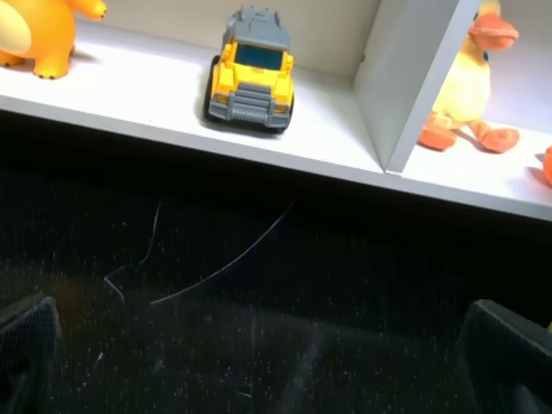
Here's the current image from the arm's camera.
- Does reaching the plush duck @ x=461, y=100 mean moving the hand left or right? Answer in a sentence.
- I'm going with right.
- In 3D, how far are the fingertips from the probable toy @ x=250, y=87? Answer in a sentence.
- I'd put it at 220 millimeters.
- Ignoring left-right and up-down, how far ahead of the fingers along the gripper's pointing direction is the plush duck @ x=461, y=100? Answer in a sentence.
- That'd be 292 millimeters.
